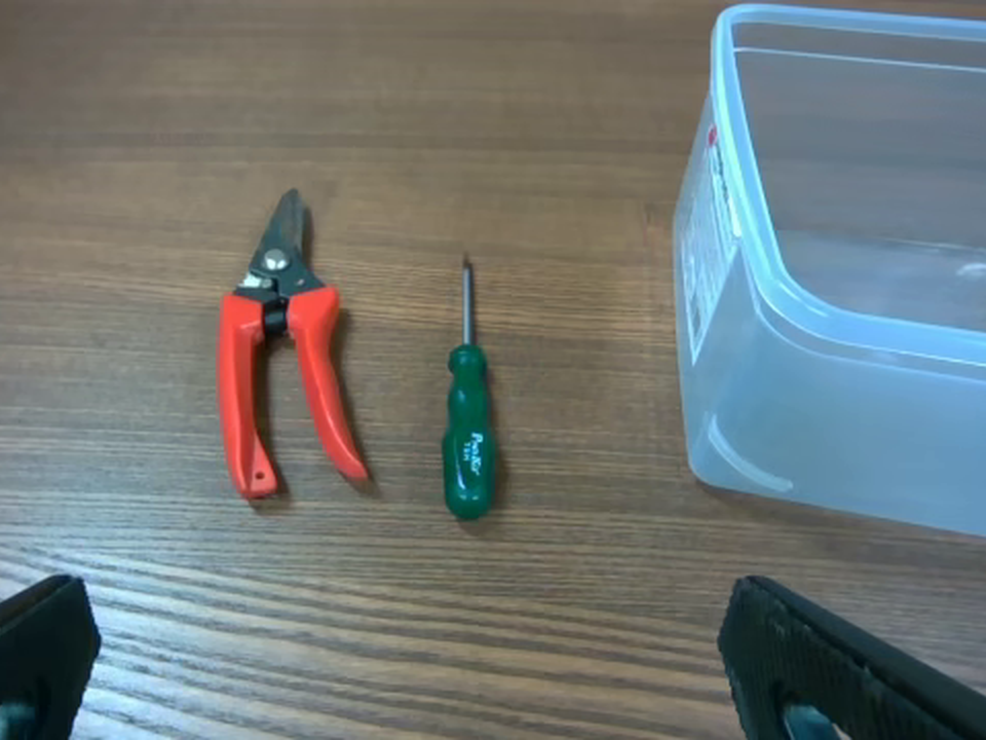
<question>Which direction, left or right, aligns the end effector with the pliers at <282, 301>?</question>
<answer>left</answer>
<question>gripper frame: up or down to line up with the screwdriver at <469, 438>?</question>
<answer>down</answer>
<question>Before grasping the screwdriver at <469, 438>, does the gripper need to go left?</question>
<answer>no</answer>
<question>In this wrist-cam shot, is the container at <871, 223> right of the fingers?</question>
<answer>yes</answer>
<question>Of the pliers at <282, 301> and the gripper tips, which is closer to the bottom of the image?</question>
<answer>the gripper tips</answer>
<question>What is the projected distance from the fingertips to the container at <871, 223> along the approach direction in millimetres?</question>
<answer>248 mm</answer>
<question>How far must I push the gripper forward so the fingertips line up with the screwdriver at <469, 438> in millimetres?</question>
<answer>129 mm</answer>
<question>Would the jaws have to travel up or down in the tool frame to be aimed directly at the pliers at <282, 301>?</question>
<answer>down</answer>
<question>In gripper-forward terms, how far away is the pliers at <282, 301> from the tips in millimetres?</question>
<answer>199 mm</answer>
